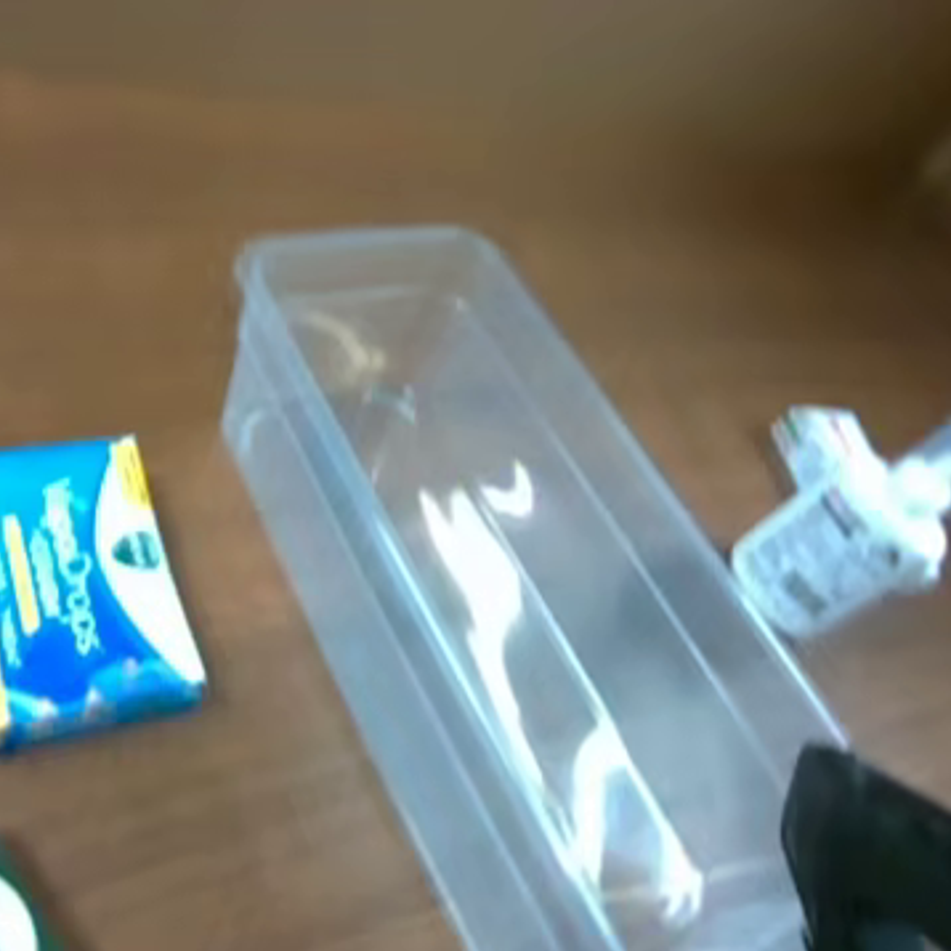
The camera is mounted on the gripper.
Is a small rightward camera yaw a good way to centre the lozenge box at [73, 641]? no
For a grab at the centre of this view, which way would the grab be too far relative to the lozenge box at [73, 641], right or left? right
